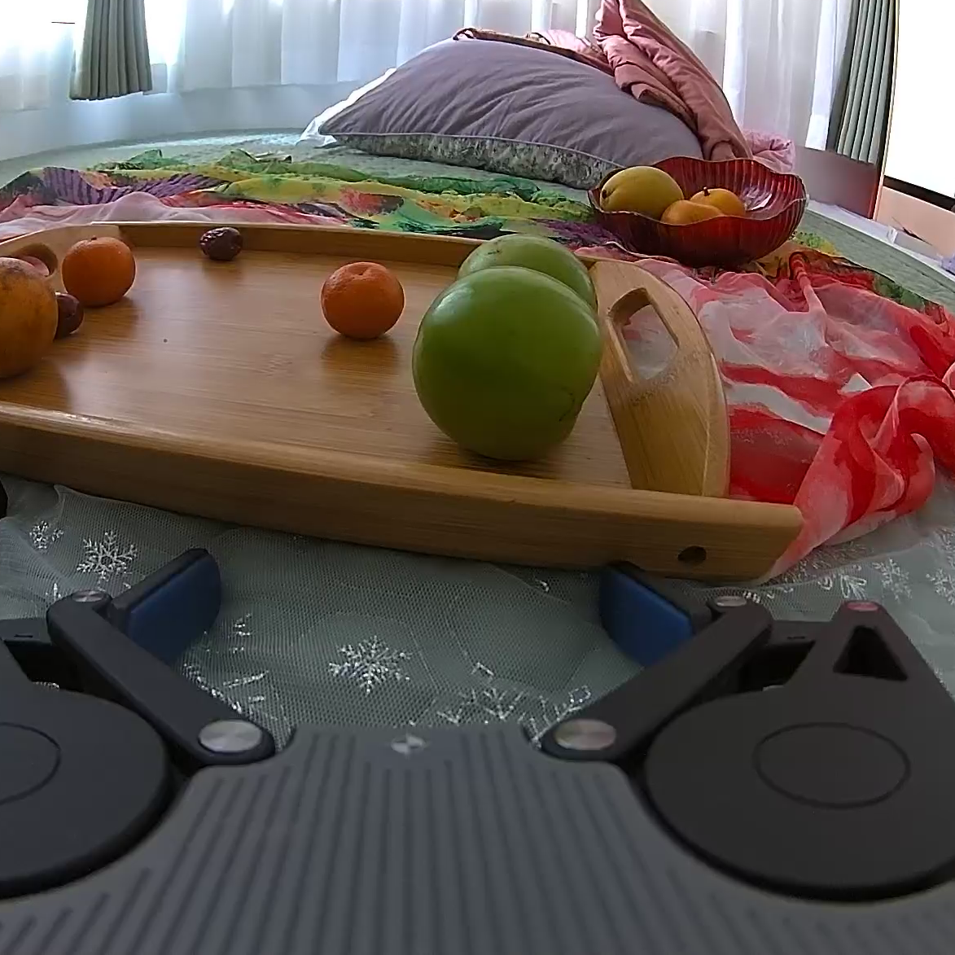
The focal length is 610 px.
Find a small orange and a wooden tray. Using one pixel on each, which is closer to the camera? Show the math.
Small orange: at (361, 299), depth ≈ 25.1 cm
Wooden tray: at (212, 394), depth ≈ 21.5 cm
Depths: 21.5 < 25.1
Closer: wooden tray
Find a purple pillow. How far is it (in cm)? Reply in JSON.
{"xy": [479, 104], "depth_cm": 90.0}
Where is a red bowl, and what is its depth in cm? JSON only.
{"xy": [718, 240], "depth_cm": 44.6}
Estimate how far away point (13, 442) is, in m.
0.163
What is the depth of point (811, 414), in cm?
23.6
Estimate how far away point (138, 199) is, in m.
0.467
